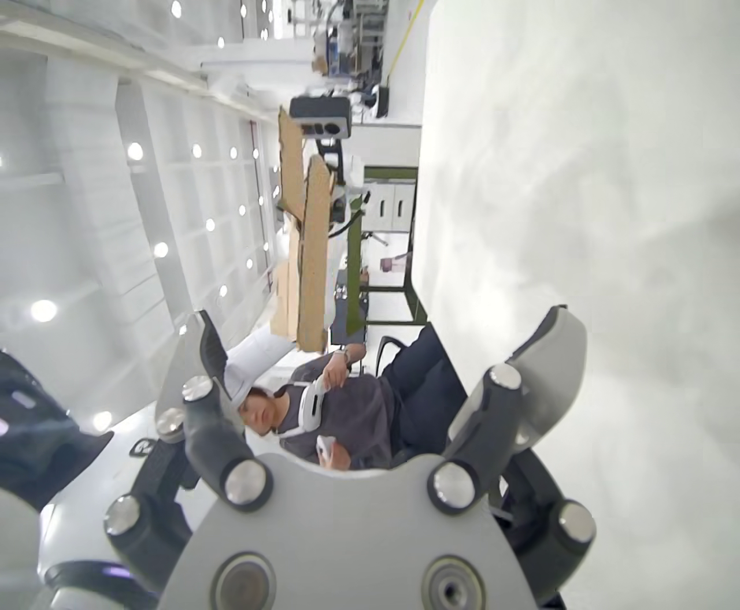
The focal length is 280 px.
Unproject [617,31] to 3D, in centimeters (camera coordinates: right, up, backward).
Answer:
(15.8, 15.9, -14.3)

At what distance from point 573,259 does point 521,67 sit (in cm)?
19.5

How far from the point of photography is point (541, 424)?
74 mm

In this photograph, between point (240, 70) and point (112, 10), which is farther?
point (240, 70)

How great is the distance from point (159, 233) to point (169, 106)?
7.250 feet

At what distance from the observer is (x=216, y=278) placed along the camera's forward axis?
5.994m

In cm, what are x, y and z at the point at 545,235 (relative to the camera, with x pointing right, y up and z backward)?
(16.1, 4.8, -23.2)

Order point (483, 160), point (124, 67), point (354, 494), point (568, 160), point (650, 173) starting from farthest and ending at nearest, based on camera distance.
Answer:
point (124, 67), point (483, 160), point (568, 160), point (650, 173), point (354, 494)

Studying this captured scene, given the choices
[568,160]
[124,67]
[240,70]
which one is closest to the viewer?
[568,160]

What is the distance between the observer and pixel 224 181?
20.024 feet

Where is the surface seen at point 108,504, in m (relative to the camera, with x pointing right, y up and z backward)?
(-0.317, -0.269, -0.312)

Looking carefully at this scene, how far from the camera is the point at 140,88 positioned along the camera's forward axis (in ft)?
13.035

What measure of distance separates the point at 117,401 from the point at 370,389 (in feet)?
16.023

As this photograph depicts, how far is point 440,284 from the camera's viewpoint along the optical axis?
52.7 cm

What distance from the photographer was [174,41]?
4.059m

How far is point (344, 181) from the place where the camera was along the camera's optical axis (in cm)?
39.0

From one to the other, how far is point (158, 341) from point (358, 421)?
5.134m

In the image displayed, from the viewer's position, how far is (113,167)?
12.654 ft

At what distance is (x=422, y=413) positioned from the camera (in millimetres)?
865

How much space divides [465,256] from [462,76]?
0.862 ft

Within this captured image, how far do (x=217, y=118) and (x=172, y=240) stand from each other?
9.623 ft

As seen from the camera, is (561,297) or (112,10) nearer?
(561,297)

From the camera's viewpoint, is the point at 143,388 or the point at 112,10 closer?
the point at 112,10
